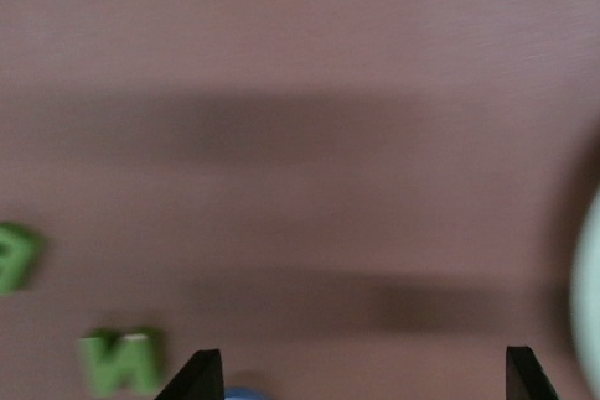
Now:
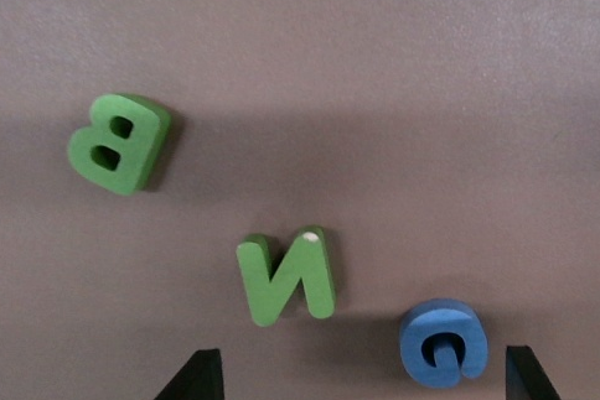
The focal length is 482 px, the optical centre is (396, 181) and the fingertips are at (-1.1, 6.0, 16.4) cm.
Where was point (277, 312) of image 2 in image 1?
[111, 388]
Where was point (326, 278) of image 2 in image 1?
[148, 367]
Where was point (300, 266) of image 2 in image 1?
[131, 357]
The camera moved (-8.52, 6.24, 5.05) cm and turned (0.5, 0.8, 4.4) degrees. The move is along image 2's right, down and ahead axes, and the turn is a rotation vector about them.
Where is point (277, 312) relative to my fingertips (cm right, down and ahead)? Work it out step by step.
Same point in image 1: (111, 388)
Lens distortion: small
With the camera's turn undone = (111, 388) rotated by (-0.5, -0.8, -4.4) degrees = (118, 417)
Parallax in x = 118 - 277 = -159 px
Pixels from centre = 118 - 396 = -278 px
Depth = (focal length × move right - pixels from centre × move ahead) / parallax = (482 × (-8.52) - (-278) × 5.05) / (-159) = (-4106.64 - (-1403.9)) / (-159) = -2702.74 / (-159) = 17.0 cm
Right of the camera = (x - centre x) × depth / focal length = (277 - 396) × 17.0 / 482 = -4.2 cm
Down from the camera = (y - centre y) × depth / focal length = (312 - 181) × 17.0 / 482 = 4.6 cm
Offset = (right, down, depth) - fingertips = (-4.2, 4.6, 17.0) - (-1.1, 6.0, 16.4) = (-3.1, -1.4, 0.6) cm
Between the fingers? maybe
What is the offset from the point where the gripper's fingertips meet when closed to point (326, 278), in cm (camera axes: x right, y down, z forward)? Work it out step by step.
Same point in image 1: (148, 367)
Lens distortion: small
With the camera's turn undone = (148, 367) rotated by (-0.5, -0.8, -4.4) degrees = (154, 392)
Parallax in x = 154 - 326 = -172 px
Pixels from centre = 154 - 396 = -242 px
Depth = (focal length × move right - pixels from centre × move ahead) / parallax = (482 × (-8.52) - (-242) × 5.05) / (-172) = (-4106.64 - (-1222.1)) / (-172) = -2884.54 / (-172) = 16.8 cm
Right of the camera = (x - centre x) × depth / focal length = (326 - 396) × 16.8 / 482 = -2.4 cm
Down from the camera = (y - centre y) × depth / focal length = (278 - 181) × 16.8 / 482 = 3.4 cm
Offset = (right, down, depth) - fingertips = (-2.4, 3.4, 16.8) - (-1.1, 6.0, 16.4) = (-1.3, -2.6, 0.4) cm
Between the fingers? no
